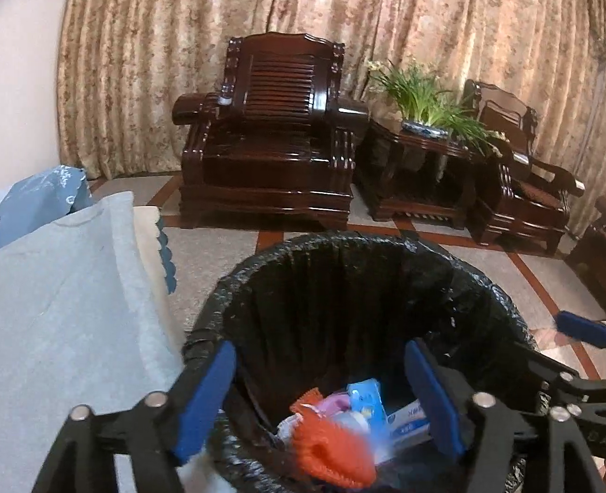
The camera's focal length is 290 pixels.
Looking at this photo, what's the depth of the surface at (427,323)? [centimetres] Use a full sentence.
In this image, the depth of the surface at (427,323) is roughly 34.0 centimetres.
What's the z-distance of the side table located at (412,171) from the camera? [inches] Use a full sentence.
The side table located at (412,171) lies at roughly 78.6 inches from the camera.
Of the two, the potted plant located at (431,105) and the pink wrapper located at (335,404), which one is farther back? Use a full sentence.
As for the potted plant located at (431,105) and the pink wrapper located at (335,404), the farther away is the potted plant.
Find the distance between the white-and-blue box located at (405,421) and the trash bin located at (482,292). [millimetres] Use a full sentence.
The vector from the white-and-blue box located at (405,421) to the trash bin located at (482,292) has a length of 210 millimetres.
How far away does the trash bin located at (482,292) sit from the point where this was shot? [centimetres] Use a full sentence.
The distance between the lens and the trash bin located at (482,292) is 29.1 centimetres.
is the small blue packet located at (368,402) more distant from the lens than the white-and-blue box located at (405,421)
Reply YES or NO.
YES
